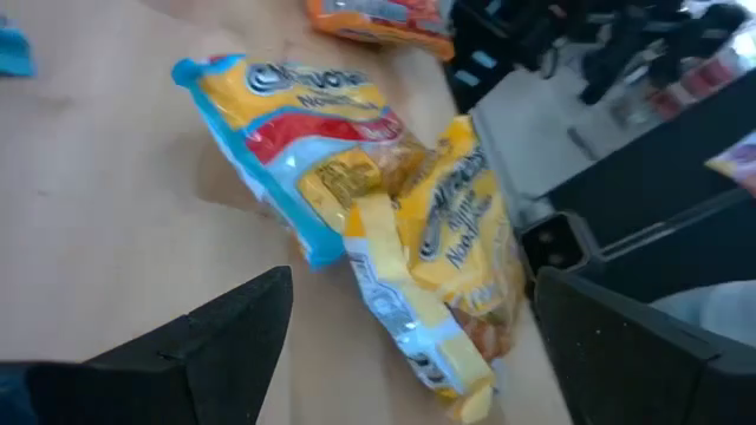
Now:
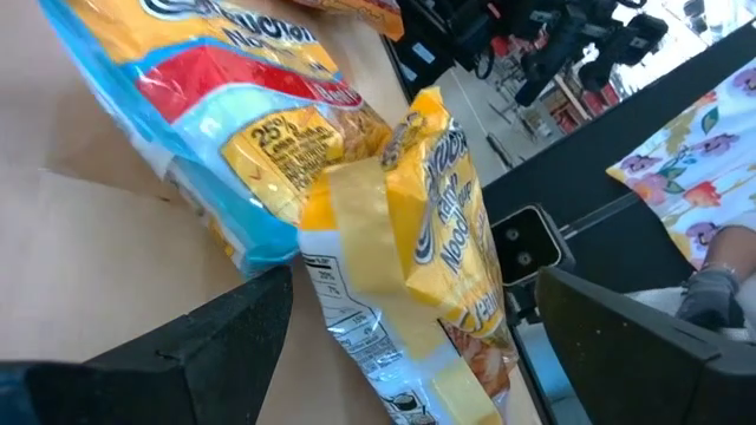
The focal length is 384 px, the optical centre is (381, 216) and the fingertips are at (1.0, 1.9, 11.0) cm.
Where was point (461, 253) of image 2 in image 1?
[466, 253]
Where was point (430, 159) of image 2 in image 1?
[439, 186]
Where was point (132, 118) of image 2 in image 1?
[243, 164]
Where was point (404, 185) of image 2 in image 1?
[411, 210]
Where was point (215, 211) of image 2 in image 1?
[293, 224]
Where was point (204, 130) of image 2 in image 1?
[286, 169]
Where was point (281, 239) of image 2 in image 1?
[334, 242]
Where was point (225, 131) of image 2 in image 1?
[298, 169]
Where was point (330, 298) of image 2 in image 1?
[365, 282]
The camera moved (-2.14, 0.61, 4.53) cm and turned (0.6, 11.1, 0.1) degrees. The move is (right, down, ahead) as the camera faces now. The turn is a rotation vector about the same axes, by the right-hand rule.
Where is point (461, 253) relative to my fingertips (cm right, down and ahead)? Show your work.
Same point in image 1: (466, 253)
Lens distortion: small
Without the rotation = (466, 253) rotated by (-0.6, -11.1, -0.1) degrees = (390, 256)
Shift in x = 390 - 461 = -71 px
Pixels from centre = 390 - 381 = 9 px
Depth = (focal length * move right - pixels from centre * move ahead) / shift = (384 * (-2.14) - 9 * 4.53) / (-71) = (-821.76 - 40.77) / (-71) = -862.53 / (-71) = 12.1 cm
Right of the camera = (x - centre x) * depth / focal length = (461 - 381) * 12.1 / 384 = 2.5 cm
Down from the camera = (y - centre y) * depth / focal length = (253 - 216) * 12.1 / 384 = 1.2 cm
From the fingertips = (right, down, depth) - fingertips = (2.5, 1.2, 12.1) - (1.0, 1.9, 11.0) = (1.5, -0.7, 1.1) cm
Would closing now pinch that exact spot? maybe
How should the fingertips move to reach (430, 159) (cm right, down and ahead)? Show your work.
Same point in image 1: (439, 186)
Lens distortion: small
Without the rotation = (439, 186) rotated by (-0.6, -11.1, -0.1) degrees = (364, 190)
Shift in x = 364 - 430 = -66 px
Pixels from centre = 364 - 381 = -17 px
Depth = (focal length * move right - pixels from centre * move ahead) / shift = (384 * (-2.14) - (-17) * 4.53) / (-66) = (-821.76 - (-77.01)) / (-66) = -744.75 / (-66) = 11.3 cm
Right of the camera = (x - centre x) * depth / focal length = (430 - 381) * 11.3 / 384 = 1.4 cm
Down from the camera = (y - centre y) * depth / focal length = (159 - 216) * 11.3 / 384 = -1.7 cm
From the fingertips = (right, down, depth) - fingertips = (1.4, -1.7, 11.3) - (1.0, 1.9, 11.0) = (0.4, -3.6, 0.3) cm
Would closing now pinch that exact spot? no
